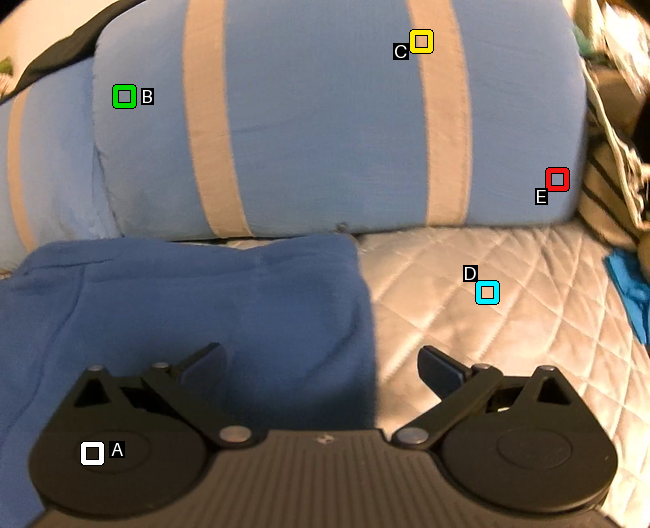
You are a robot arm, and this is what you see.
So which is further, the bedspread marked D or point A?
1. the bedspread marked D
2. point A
1.
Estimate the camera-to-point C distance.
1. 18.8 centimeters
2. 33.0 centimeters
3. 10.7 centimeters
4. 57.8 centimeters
1.
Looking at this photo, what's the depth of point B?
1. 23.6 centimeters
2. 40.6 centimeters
1.
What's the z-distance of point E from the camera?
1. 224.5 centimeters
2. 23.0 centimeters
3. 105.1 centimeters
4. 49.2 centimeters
2.
